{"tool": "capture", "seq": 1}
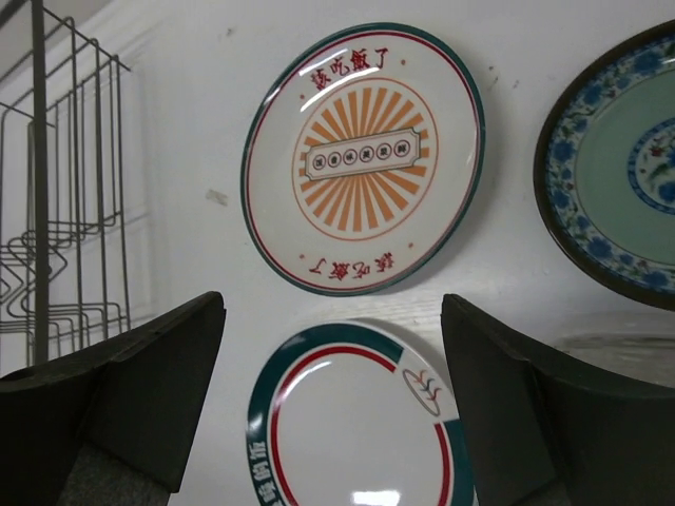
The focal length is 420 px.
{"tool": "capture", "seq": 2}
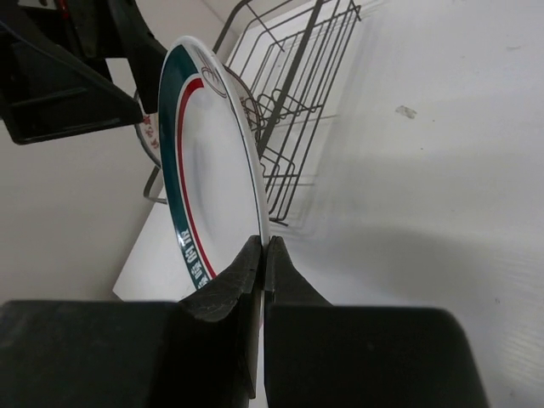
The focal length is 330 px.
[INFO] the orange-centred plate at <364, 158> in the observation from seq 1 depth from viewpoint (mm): 313
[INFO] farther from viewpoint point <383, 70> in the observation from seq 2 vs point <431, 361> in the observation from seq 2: point <383, 70> in the observation from seq 2
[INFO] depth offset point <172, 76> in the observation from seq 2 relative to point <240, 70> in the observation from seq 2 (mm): -548
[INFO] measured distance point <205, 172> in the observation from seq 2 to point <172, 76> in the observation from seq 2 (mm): 62
